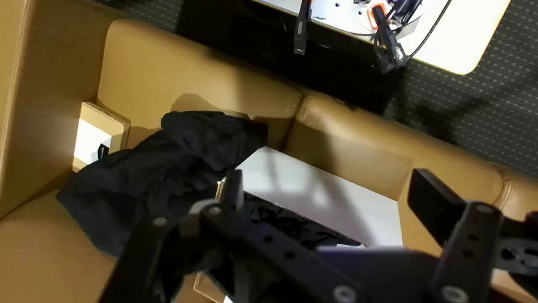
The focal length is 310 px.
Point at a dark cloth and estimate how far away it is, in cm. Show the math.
Pixel: (150, 179)
Edge pixels: (80, 226), (245, 119)
Apparent size = sqrt((245 - 80)**2 + (226 - 119)**2) = 197 px
Real size ~ 48.5 cm
Depth = focal length * real size / apparent size = 310 * 48.5 / 197 = 76.3 cm
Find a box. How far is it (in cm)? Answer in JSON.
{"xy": [103, 129], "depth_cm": 88.6}
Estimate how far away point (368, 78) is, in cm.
119.1
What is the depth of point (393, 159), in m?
0.82
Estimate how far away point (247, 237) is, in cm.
9.2
